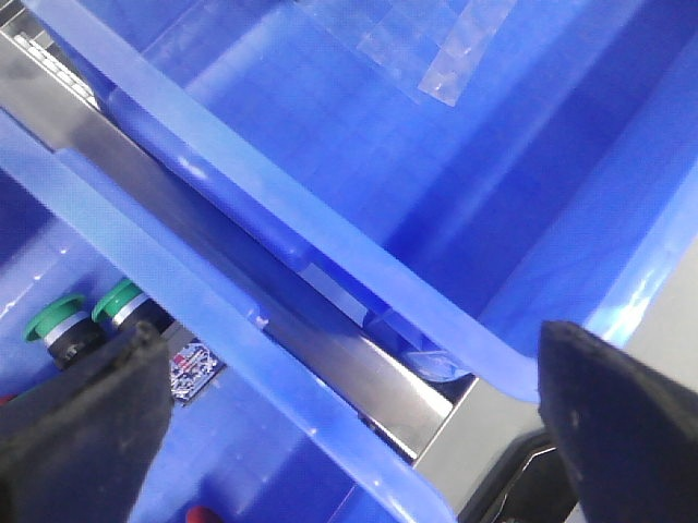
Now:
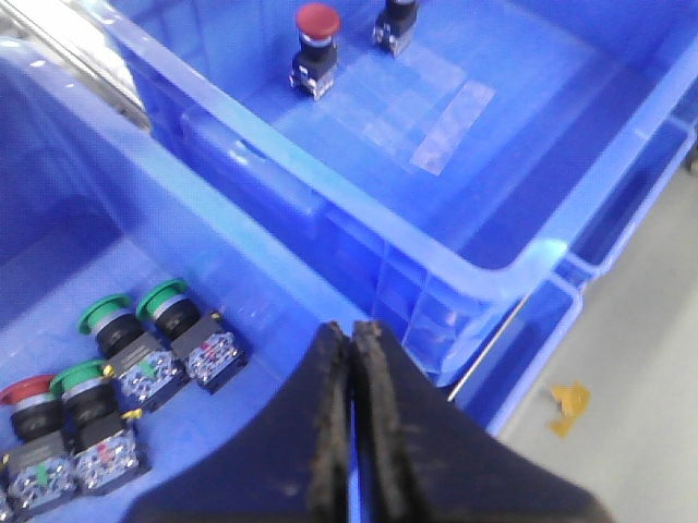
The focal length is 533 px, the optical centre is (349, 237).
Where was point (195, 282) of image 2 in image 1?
hidden
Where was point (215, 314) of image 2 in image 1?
hidden
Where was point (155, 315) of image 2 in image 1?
[117, 320]
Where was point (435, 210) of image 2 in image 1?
[449, 156]
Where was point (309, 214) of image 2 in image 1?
[293, 253]
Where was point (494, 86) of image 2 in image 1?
out of view
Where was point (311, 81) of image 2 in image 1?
out of view
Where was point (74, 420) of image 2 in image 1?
hidden
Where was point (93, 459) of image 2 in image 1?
hidden
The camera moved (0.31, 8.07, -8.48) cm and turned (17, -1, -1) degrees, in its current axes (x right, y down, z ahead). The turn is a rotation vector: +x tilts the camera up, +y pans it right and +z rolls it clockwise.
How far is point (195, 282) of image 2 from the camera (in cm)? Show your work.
Same point in image 1: hidden, so can't triangulate
Estimated depth ≈ 36.2 cm
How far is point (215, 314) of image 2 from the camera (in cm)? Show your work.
Same point in image 1: hidden, so can't triangulate
Estimated depth ≈ 37.1 cm
